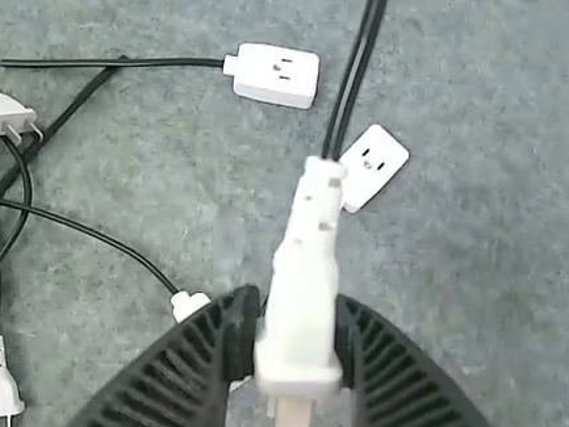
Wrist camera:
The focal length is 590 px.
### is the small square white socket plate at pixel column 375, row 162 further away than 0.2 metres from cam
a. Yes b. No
a

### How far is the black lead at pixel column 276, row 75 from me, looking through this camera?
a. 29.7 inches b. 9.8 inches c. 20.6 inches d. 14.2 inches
d

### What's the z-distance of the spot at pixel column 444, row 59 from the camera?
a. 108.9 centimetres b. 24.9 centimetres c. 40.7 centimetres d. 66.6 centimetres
c

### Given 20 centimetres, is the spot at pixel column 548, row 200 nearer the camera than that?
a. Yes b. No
b

